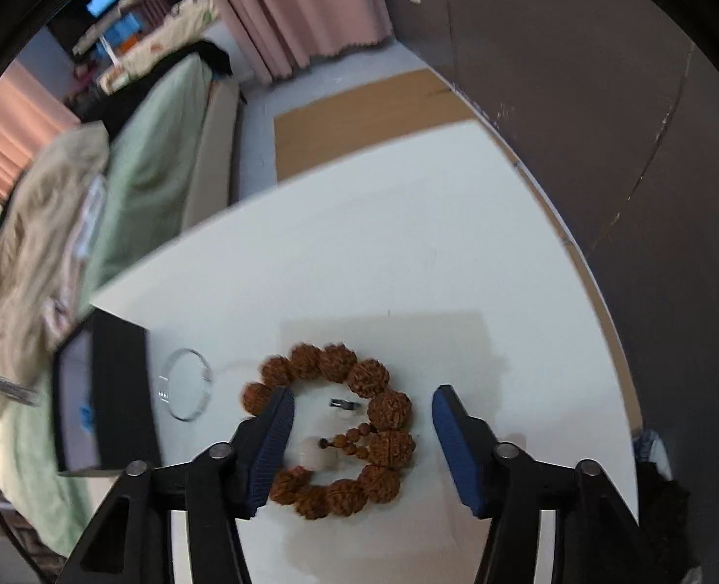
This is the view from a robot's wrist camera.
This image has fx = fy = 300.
Q1. i need the depth for the white table at (405, 253)
Use m. Tell me briefly.
A1. Approximately 0.163 m.

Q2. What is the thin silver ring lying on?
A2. On the white table

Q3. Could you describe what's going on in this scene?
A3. A two-fingered gripper with blue pads is positioned over a white table where a bracelet of rough brown beads lies. Other small items rest on the table too, including a silver ring and an open black box. Behind it are a bed with green bedding, some pink curtains and a dark wall or panel.

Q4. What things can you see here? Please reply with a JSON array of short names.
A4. ["white table", "brown bead bracelet", "silver ring", "black box", "small dark metallic piece", "gripper fingers with blue pads", "bed with green bedding", "beige cloth", "pink curtains", "brown flat panel on the floor", "dark wall or panel"]

Q5. From where this photo was taken, how far away is the black box at (107, 400), in m? Tell me briefly.
A5. 0.134 m or so.

Q6. What distance is the spot at pixel (390, 434) from the camera at, in m? Answer in a sentence.
A6. It's roughly 0.116 m from the lens.

